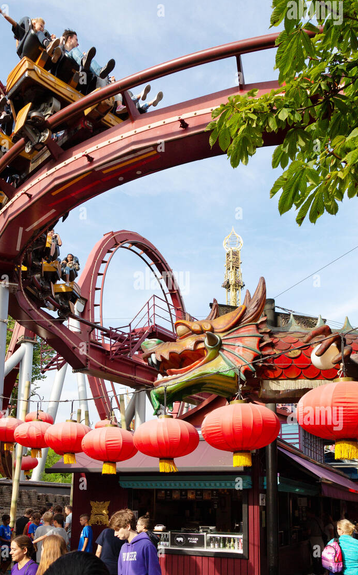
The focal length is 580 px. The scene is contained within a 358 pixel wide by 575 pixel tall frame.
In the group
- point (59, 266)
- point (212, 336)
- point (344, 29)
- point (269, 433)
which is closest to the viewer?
point (344, 29)

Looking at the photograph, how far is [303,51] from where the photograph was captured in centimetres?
379

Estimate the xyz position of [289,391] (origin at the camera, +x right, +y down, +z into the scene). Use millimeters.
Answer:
(1571, 1481, 8219)

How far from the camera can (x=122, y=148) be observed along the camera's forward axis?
1079 centimetres

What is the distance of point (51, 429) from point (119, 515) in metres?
4.27

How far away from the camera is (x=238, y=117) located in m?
4.22

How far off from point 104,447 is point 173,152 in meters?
5.49

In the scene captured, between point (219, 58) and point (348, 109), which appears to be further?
point (219, 58)

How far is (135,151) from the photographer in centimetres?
1065

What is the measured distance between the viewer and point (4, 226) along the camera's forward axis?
1219 centimetres

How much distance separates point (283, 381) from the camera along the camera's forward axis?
27.0ft

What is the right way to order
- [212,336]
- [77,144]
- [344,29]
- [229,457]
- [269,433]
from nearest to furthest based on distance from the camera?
1. [344,29]
2. [269,433]
3. [212,336]
4. [229,457]
5. [77,144]

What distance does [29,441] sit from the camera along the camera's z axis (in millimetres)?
10138

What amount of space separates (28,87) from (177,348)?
6748 mm

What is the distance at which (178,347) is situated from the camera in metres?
8.95

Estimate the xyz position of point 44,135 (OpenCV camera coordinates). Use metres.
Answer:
(-2.69, -3.03, 11.56)

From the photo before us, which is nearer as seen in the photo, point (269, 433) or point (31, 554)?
point (31, 554)

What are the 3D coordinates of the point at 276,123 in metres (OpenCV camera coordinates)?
(0.70, -1.19, 4.24)

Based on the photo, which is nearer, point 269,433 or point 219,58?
point 269,433

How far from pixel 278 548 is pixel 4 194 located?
9.34 metres

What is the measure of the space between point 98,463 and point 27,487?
1269 cm

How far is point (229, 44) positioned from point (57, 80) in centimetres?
440

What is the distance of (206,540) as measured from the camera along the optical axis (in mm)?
10942
